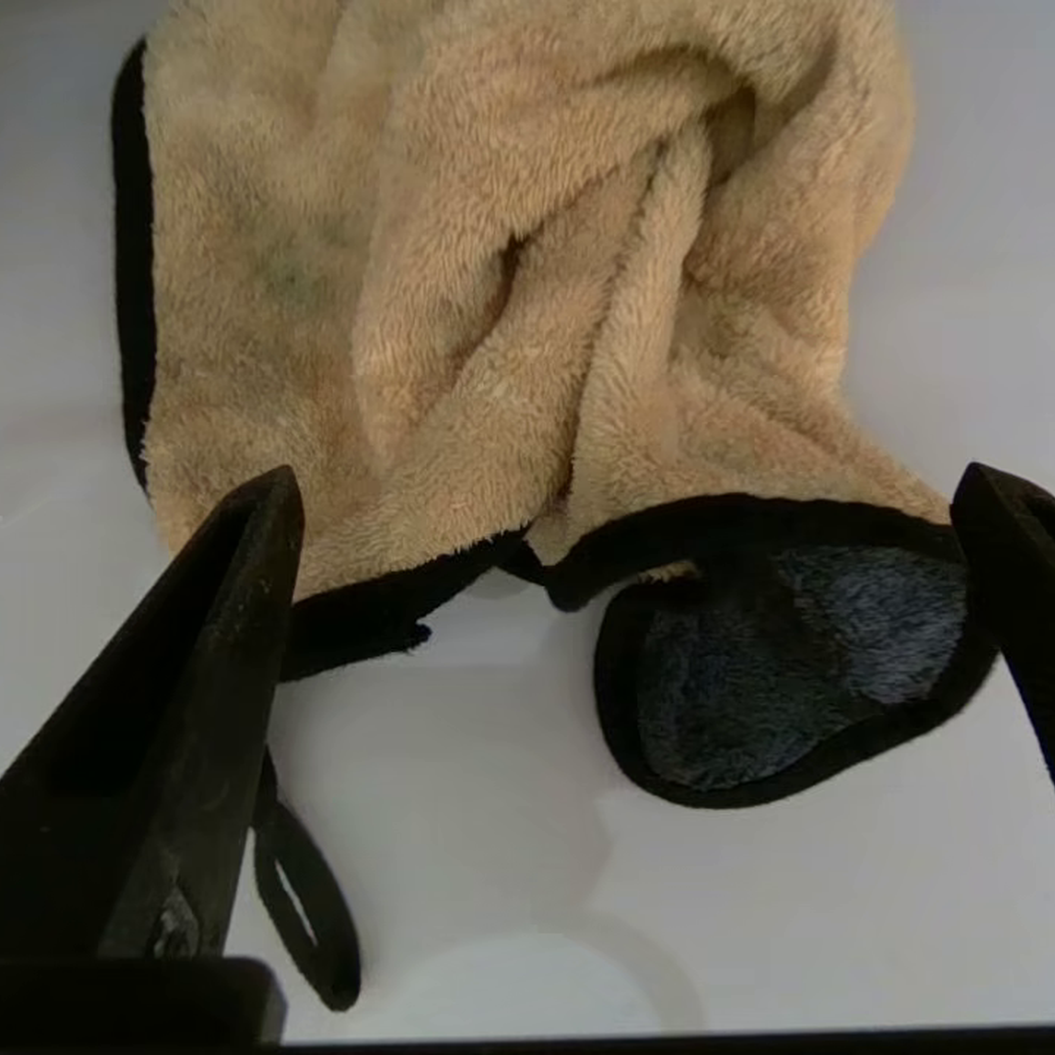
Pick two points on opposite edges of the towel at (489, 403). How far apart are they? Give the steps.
Real size ≈ 13.2 cm
Edges: (125, 403), (843, 403)
Apparent size = 843 − 125 = 718 px
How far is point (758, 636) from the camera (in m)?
0.171
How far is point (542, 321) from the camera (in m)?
0.138
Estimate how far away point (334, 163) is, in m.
0.170
